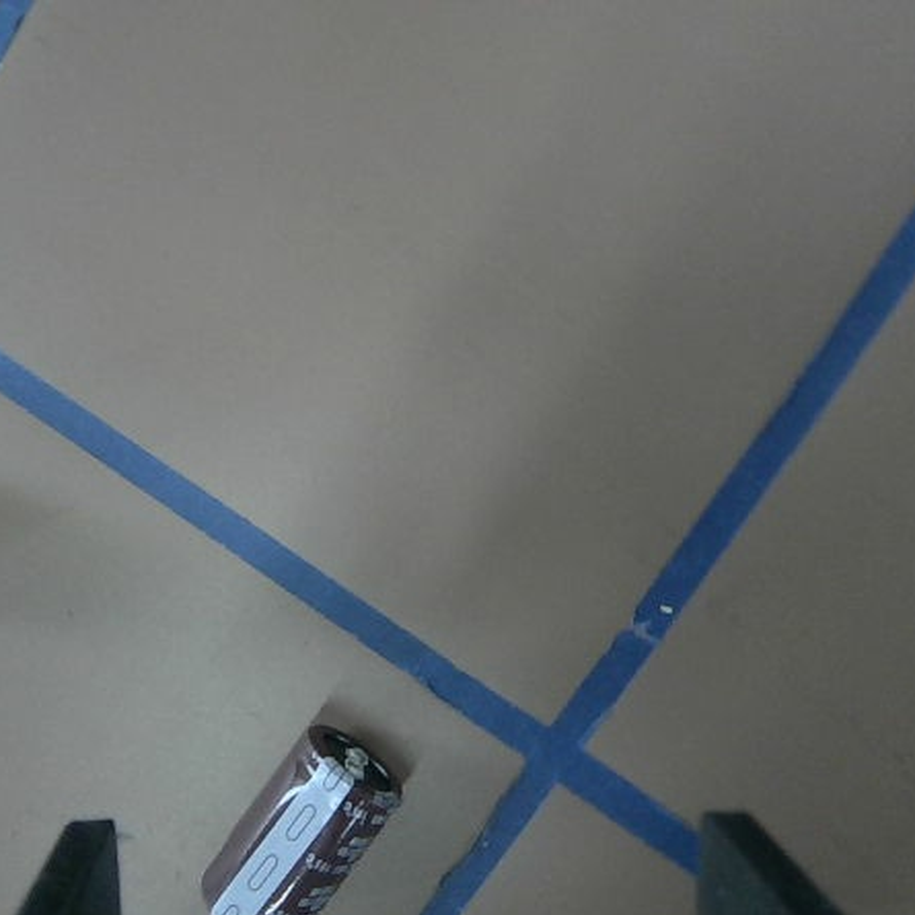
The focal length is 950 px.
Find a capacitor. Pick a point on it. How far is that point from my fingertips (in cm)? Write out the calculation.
Where the fingertips would meet: at (400, 838), depth ≈ 16.0 cm
Capacitor: at (332, 792), depth ≈ 23.4 cm
Forward = object depth − fingertip depth = 23.4 − 16.0 = 7.4 cm
Right of the fingertips ≈ -1.1 cm
Down from the fingertips ≈ 1.6 cm
Straight-line distance = √(forward² + right² + down²) = √(7.4² + (-1.1)² + 1.6²) = 7.7 cm
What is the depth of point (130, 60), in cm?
26.4
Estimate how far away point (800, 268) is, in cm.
24.3
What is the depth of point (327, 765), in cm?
23.6
